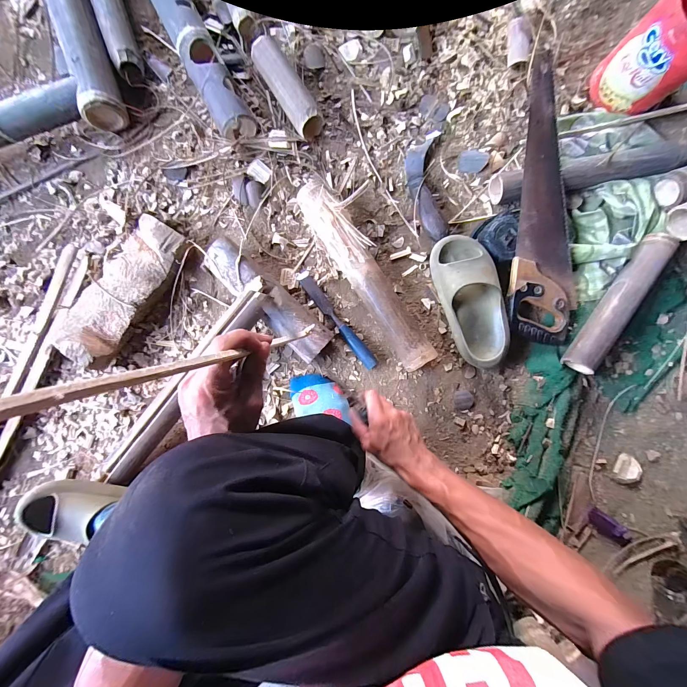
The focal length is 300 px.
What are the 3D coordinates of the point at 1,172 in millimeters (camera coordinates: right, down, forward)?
(-704, -352, 615)

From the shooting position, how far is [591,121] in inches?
22.69

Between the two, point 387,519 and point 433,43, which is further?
point 433,43

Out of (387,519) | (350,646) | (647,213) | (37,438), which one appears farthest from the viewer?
(37,438)

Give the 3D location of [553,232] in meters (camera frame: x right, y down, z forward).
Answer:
(0.384, -0.204, 0.546)

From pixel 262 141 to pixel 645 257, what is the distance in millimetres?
737

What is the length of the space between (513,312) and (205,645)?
1.956ft

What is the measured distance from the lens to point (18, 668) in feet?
0.992

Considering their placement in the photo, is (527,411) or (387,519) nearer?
(387,519)

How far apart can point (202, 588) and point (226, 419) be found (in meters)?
0.131

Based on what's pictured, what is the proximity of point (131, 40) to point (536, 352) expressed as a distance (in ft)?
3.300

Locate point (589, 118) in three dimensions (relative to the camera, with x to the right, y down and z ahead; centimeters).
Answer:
(47.2, -43.2, 57.4)

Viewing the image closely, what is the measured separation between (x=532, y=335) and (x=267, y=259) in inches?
20.91

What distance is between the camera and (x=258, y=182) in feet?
1.931

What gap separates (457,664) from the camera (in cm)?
22.5

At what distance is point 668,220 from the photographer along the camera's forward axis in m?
0.539

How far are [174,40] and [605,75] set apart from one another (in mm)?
817

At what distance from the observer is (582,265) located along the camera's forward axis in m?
0.570

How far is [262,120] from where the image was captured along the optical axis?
1.971ft

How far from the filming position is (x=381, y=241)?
1.974 feet

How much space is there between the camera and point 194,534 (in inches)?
5.92

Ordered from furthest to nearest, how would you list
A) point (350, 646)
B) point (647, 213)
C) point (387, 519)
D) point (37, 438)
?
1. point (37, 438)
2. point (647, 213)
3. point (387, 519)
4. point (350, 646)

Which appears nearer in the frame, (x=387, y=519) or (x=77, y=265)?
(x=387, y=519)
